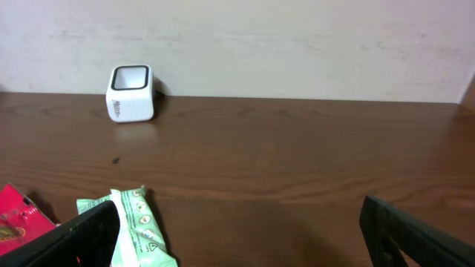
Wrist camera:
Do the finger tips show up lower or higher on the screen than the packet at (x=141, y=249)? In the photo, the finger tips appear higher than the packet at (x=141, y=249).
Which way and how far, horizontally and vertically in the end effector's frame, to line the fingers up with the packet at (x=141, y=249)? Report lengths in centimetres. To center the packet at (x=141, y=249) on the tool axis, the gripper moves 9.2 cm to the left and 12.9 cm down.
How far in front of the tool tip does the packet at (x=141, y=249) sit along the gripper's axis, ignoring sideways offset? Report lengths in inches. Something like 3.6 in.
